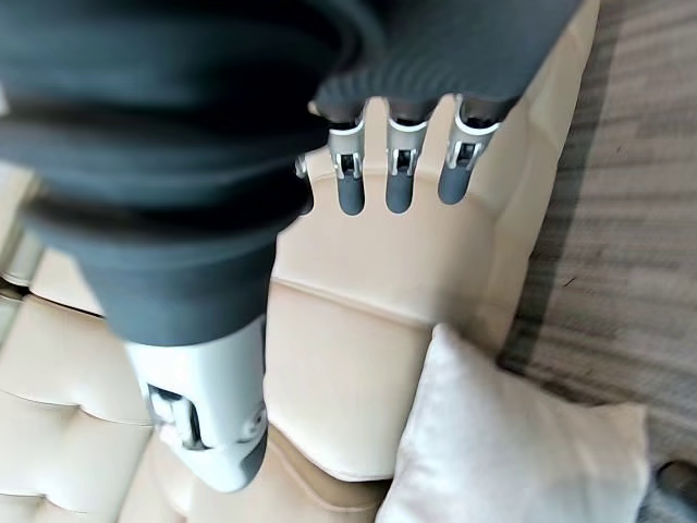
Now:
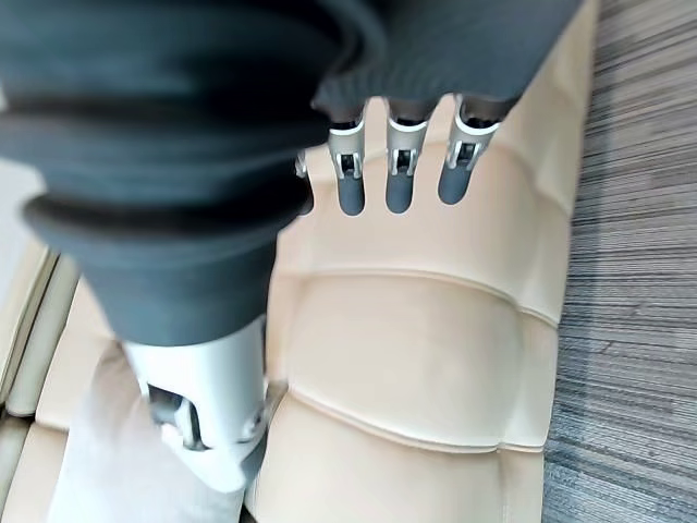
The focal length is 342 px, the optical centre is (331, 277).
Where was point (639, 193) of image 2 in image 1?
[625, 143]
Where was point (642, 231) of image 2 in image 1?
[620, 180]
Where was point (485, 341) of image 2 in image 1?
[457, 245]
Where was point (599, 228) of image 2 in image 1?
[582, 175]
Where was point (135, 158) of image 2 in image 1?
on the gripper
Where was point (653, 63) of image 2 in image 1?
[661, 22]
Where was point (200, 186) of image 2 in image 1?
on the gripper
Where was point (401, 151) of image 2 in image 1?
on the gripper
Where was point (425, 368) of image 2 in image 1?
[401, 260]
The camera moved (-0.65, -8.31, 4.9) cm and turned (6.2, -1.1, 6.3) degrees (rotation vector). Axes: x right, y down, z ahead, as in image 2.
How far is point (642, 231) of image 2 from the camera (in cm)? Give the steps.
Same point in image 1: (620, 180)
Lens distortion: small
Corrected for the turn = (620, 180) rotated by (-6.2, 1.1, -6.3) degrees = (612, 187)
Shift in y = 187 − 231 = -44 px
Pixels from centre = 187 − 277 = -90 px
Depth = (focal length × move down − pixels from centre × move ahead) ÷ shift = (342 × (-8.31) − (-90) × 4.9) ÷ (-44) = (-2842.02 − (-441)) ÷ (-44) = -2401.02 ÷ (-44) = 54.6 cm
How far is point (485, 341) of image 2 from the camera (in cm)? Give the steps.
Same point in image 1: (457, 245)
Lens distortion: small
Corrected for the turn = (457, 245) rotated by (-6.2, 1.1, -6.3) degrees = (461, 268)
Shift in y = 268 − 341 = -73 px
Pixels from centre = 268 − 277 = -9 px
Depth = (focal length × move down − pixels from centre × move ahead) ÷ shift = (342 × (-8.31) − (-9) × 4.9) ÷ (-73) = (-2842.02 − (-44.1)) ÷ (-73) = -2797.92 ÷ (-73) = 38.3 cm
